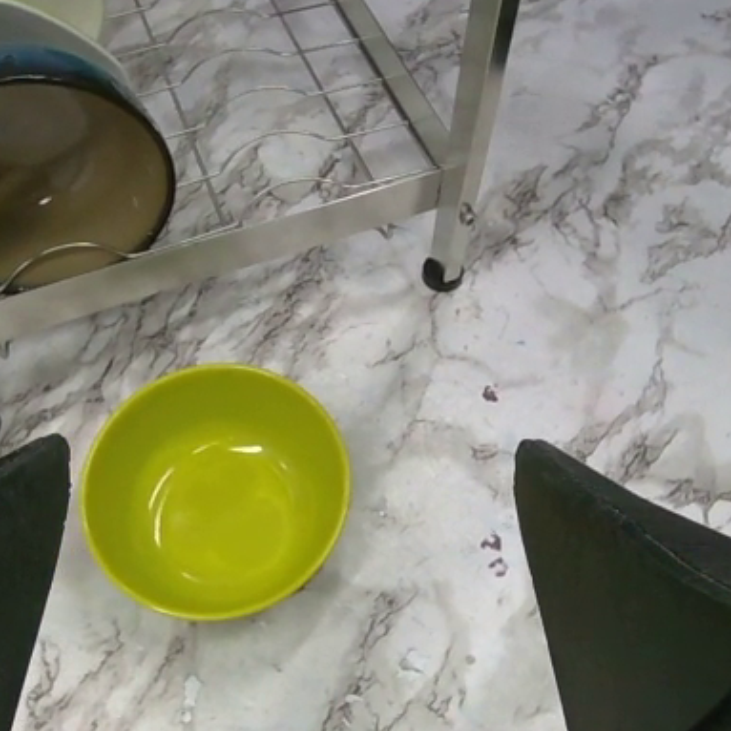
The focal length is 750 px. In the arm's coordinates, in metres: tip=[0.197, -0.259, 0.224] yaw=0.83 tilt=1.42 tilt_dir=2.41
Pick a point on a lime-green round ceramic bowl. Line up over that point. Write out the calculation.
Lime-green round ceramic bowl: pixel (214, 478)
Spot straight below the gripper: (309, 656)
Gap right in the image ≈ -0.047 m
Gap up in the image ≈ 0.079 m
Image right, in the arm's axes = (cos(yaw), sin(yaw)) = (cos(0.83), sin(0.83)) = (0.675, 0.738)
Image up, in the arm's axes = (-sin(yaw), cos(yaw)) = (-0.738, 0.675)
Move = gap right × image right + gap up × image up = -0.047 × (0.675, 0.738) + 0.079 × (-0.738, 0.675) = (-0.090, 0.019) m
New position = tip + move = (0.197, -0.259) + (-0.090, 0.019) = (0.107, -0.240) m
Distance to move = √((-0.090)² + 0.019²) = 0.092 m
Lined up before moving (within 0.02 m)? 0.092 ≥ 0.02, so no
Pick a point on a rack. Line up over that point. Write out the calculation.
Rack: pixel (321, 153)
Spot straight below the gripper: (309, 656)
Gap right in the image ≈ 0.004 m
Gap up in the image ≈ 0.301 m
Image right, in the arm's axes = (cos(yaw), sin(yaw)) = (cos(0.83), sin(0.83)) = (0.675, 0.738)
Image up, in the arm's axes = (-sin(yaw), cos(yaw)) = (-0.738, 0.675)
Move = gap right × image right + gap up × image up = 0.004 × (0.675, 0.738) + 0.301 × (-0.738, 0.675) = (-0.219, 0.206) m
New position = tip + move = (0.197, -0.259) + (-0.219, 0.206) = (-0.022, -0.053) m
Distance to move = √((-0.219)² + 0.206²) = 0.301 m
Lined up before moving (within 0.02 m)? 0.301 ≥ 0.02, so no
